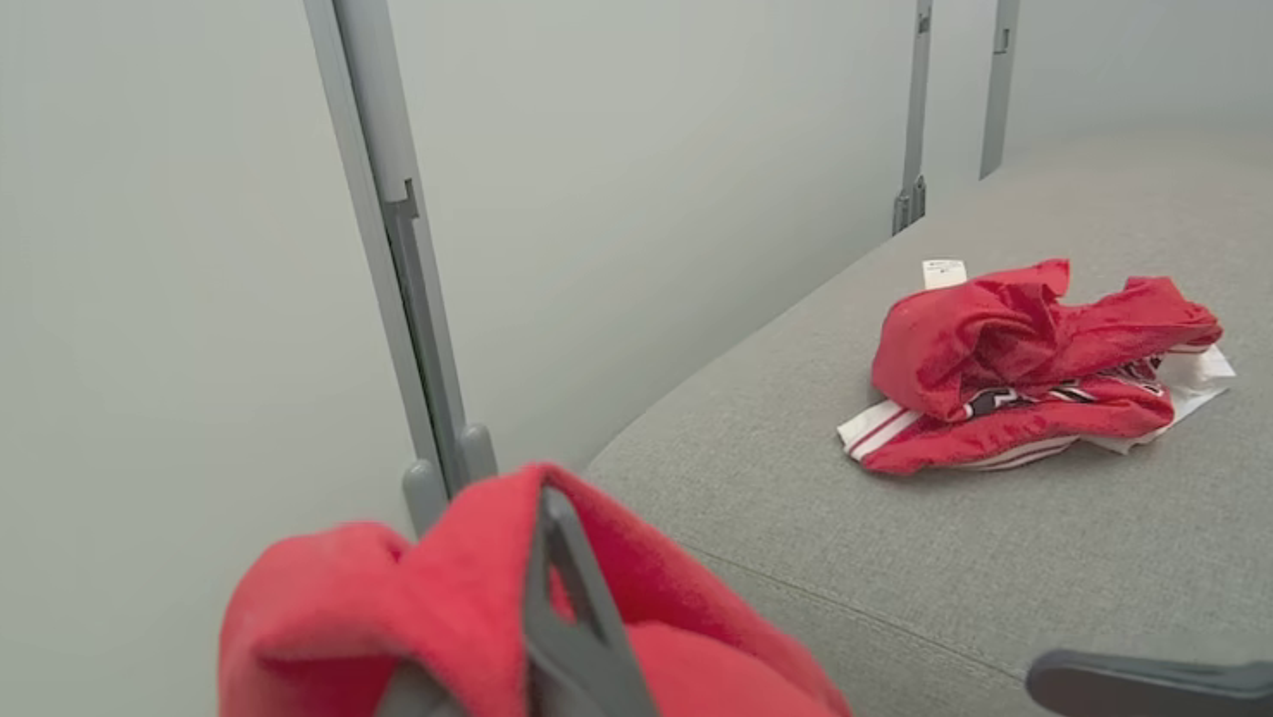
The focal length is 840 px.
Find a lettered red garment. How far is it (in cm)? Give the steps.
Location: (1013, 373)
Edge pixels: (1008, 270), (1048, 454)
Size in pixels = √((1048 - 1008)² + (454 - 270)²) = 188 px
Real size ≈ 10.3 cm
Distance = focal length × real size / size in pixels = 840 × 10.3 / 188 = 46.0 cm
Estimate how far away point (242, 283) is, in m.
0.65
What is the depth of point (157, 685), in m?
0.68
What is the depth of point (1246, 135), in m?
1.01
